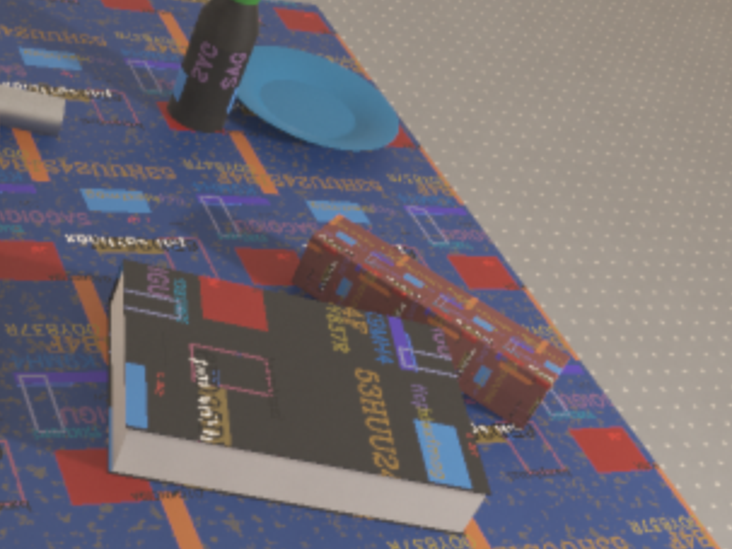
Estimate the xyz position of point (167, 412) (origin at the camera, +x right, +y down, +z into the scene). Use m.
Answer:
(-0.101, 0.070, 0.678)

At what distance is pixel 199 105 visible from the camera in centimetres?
96.4

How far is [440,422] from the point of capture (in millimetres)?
760

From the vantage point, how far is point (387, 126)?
1064 millimetres

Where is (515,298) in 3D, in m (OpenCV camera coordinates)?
(0.105, 0.017, 0.962)

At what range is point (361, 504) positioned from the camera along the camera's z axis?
0.720 meters

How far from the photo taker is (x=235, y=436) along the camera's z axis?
684 mm

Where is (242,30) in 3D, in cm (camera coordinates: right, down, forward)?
(-8.6, -17.0, 93.6)

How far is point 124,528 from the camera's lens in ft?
2.141

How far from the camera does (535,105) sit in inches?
111.14

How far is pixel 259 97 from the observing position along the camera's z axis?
1.042 metres

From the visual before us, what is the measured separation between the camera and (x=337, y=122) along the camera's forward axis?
1.060 m

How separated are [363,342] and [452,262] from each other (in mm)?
194
